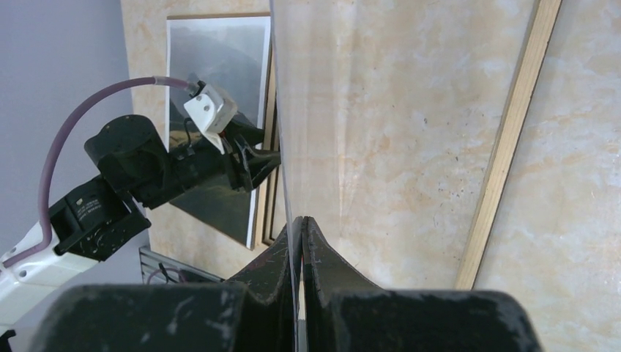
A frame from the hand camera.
From where the picture was taken, pixel <388, 284> is about 43.1 cm away.
In this photo, of pixel <209, 248> and pixel <88, 253>, the more distant one is pixel <209, 248>.
The distance from the camera to pixel <543, 48> is 29.7 cm.
Of pixel <132, 122> and pixel <151, 279>, the shallower in depth is pixel <132, 122>.
distance from pixel <209, 248> to pixel <151, 279> is roughly 30.9 cm
